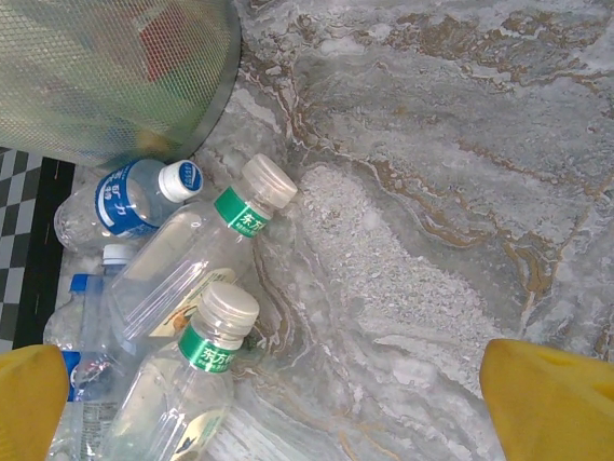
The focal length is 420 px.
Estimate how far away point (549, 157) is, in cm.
21.8
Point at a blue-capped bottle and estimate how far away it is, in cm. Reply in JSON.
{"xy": [121, 208], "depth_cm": 34.2}
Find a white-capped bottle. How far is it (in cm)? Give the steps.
Location: (178, 402)
Endpoints: (143, 361), (230, 405)
Apparent size = √((230 − 143)² + (405 − 361)²) = 97 px
Actual size ≈ 6.7 cm
Depth = focal length × actual size ÷ apparent size = 420 × 6.7 ÷ 97 = 29.0 cm
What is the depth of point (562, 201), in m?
0.210
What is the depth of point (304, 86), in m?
0.329
